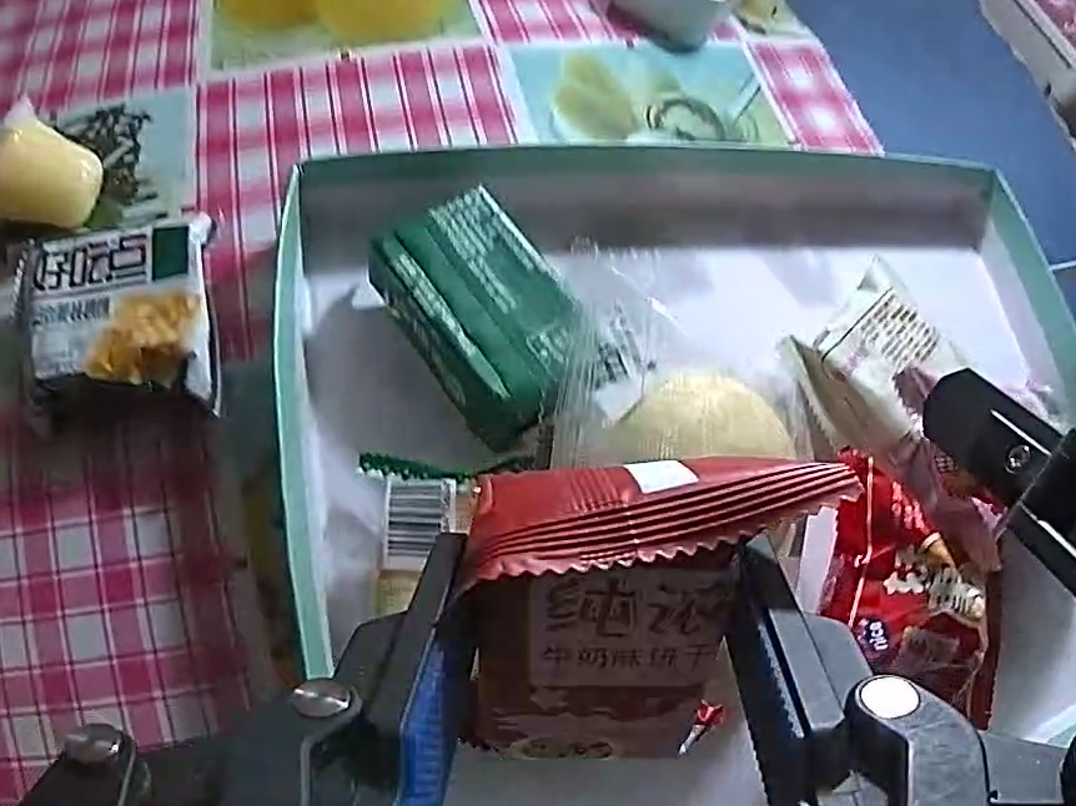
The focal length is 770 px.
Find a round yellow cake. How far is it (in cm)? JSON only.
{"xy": [712, 421], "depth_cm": 19.5}
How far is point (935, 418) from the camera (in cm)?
15.9
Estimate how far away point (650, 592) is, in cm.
10.4
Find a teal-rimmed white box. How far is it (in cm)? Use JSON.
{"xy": [285, 377], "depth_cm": 19.0}
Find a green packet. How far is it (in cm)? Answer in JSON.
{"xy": [472, 302], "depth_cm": 21.1}
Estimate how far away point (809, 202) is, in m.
0.292
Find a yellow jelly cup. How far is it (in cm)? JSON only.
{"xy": [35, 177], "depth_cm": 19.2}
